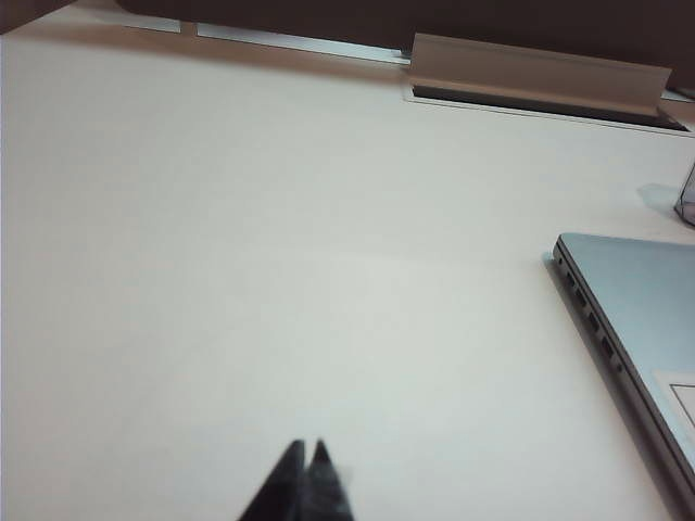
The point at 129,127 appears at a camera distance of 462 millimetres.
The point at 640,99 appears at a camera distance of 718 millimetres.
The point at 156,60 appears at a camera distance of 620 millimetres.
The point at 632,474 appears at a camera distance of 236 millimetres.
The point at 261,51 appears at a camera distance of 704 millimetres.
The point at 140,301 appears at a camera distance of 287 millimetres.
